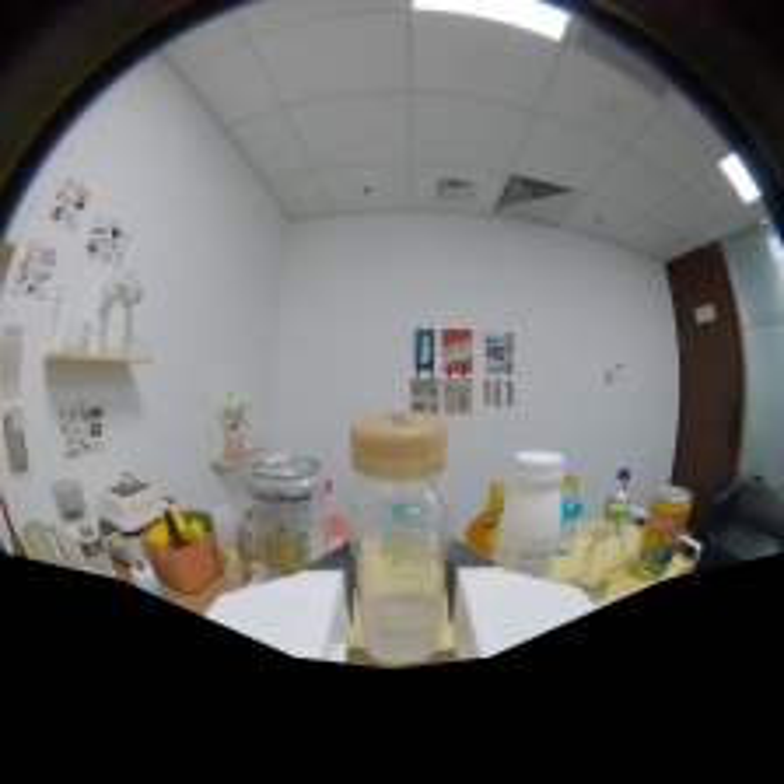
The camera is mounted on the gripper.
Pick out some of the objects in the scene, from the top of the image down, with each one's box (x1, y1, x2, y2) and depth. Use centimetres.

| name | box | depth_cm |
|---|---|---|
| white plastic bottle | [497, 452, 564, 578] | 19.0 |
| silver can | [245, 455, 329, 578] | 18.3 |
| clear glass bottle | [612, 469, 634, 518] | 29.1 |
| clear glass bottle | [556, 476, 584, 556] | 28.7 |
| clear glass bottle | [466, 483, 504, 560] | 29.8 |
| clear glass bottle | [581, 500, 626, 602] | 18.8 |
| clear glass bottle | [238, 511, 262, 581] | 62.1 |
| orange basket | [144, 532, 220, 595] | 52.1 |

